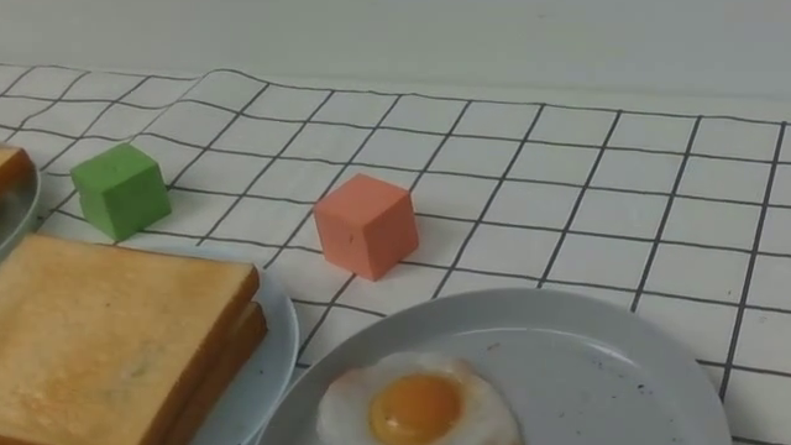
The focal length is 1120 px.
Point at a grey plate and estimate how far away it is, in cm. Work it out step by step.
Location: (611, 393)
Edge pixels: (270, 422), (726, 422)
Apparent size = 726 − 270 = 456 px
True size ≈ 18.3 cm
Depth = focal length × true size ÷ apparent size = 1120 × 18.3 ÷ 456 = 44.9 cm
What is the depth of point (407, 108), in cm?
69.9
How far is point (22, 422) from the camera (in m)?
0.443
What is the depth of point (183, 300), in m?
0.496
